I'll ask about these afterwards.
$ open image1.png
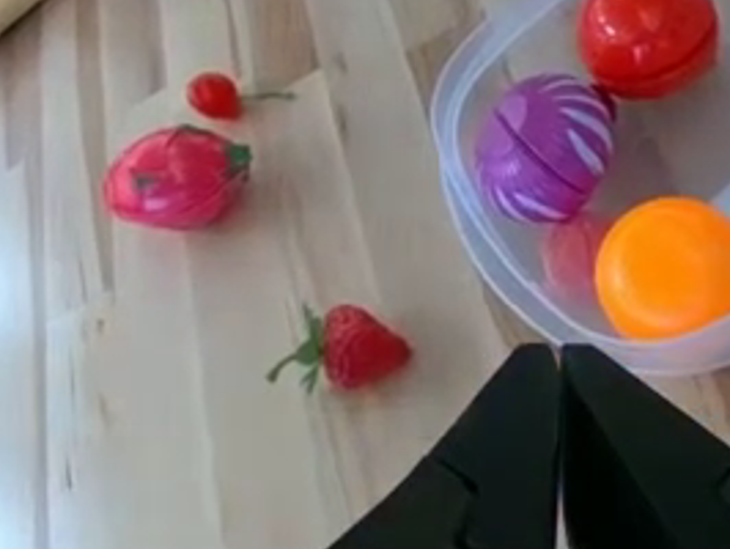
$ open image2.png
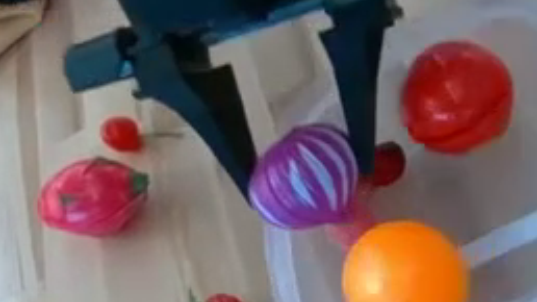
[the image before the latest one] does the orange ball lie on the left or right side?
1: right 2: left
1
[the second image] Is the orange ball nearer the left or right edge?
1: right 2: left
1
